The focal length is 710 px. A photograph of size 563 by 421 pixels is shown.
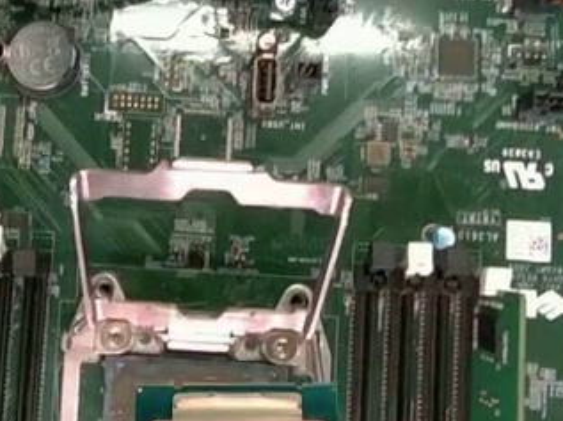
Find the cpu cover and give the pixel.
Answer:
[206,180]

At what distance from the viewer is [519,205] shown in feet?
0.710

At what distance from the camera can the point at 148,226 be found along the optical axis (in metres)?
0.201

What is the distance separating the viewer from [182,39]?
206 mm

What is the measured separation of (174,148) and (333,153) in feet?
0.152

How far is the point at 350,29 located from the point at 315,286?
0.077 metres

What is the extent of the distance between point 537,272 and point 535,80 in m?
0.057

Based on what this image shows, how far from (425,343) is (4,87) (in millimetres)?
142

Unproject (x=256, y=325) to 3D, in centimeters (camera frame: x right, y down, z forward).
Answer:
(-0.7, 3.2, 20.0)

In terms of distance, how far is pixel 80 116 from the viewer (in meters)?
0.201

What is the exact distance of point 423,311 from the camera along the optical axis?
20.6 centimetres

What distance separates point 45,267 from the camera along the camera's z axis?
0.638ft

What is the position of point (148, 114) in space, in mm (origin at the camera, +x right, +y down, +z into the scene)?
(-39, -28, 203)

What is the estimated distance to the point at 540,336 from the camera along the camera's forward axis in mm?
215

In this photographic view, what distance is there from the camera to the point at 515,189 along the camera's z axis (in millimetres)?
216
